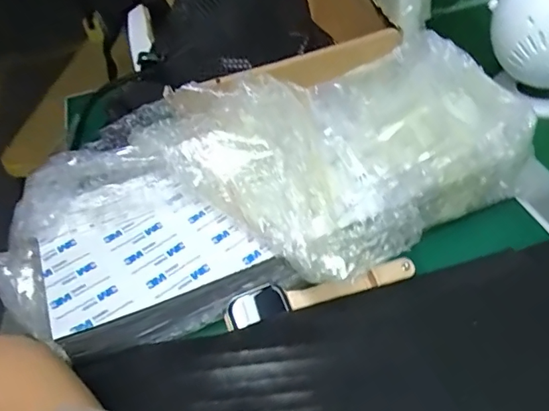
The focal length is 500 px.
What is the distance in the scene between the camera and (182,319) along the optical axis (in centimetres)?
32.1

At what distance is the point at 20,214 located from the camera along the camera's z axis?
0.348m

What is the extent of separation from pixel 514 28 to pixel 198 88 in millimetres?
272

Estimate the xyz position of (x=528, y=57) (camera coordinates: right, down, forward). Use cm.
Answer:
(21.2, -12.4, 41.2)

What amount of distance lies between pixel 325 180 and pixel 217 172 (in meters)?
0.075

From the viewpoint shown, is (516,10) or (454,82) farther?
(516,10)

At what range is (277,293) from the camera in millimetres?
322

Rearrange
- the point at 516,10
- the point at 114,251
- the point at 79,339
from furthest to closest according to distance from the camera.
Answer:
the point at 516,10, the point at 114,251, the point at 79,339

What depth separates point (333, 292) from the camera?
322 millimetres

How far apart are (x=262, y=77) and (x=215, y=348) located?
20.1 cm

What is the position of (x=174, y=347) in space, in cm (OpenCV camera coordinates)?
(-6.3, 8.9, 31.0)

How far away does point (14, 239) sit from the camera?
35.0 cm

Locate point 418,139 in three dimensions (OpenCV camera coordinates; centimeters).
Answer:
(10.3, -4.7, 35.2)

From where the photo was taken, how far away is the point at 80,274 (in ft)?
1.060

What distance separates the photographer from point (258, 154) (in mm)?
344

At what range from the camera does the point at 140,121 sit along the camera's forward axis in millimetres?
394

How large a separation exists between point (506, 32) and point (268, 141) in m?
0.245

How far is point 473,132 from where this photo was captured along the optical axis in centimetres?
33.3

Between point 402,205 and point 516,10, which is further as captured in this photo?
point 516,10

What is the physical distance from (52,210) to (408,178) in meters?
0.241

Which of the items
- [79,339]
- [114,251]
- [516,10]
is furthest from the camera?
[516,10]

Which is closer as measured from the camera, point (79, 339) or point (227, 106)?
point (79, 339)

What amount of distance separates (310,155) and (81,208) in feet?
0.545
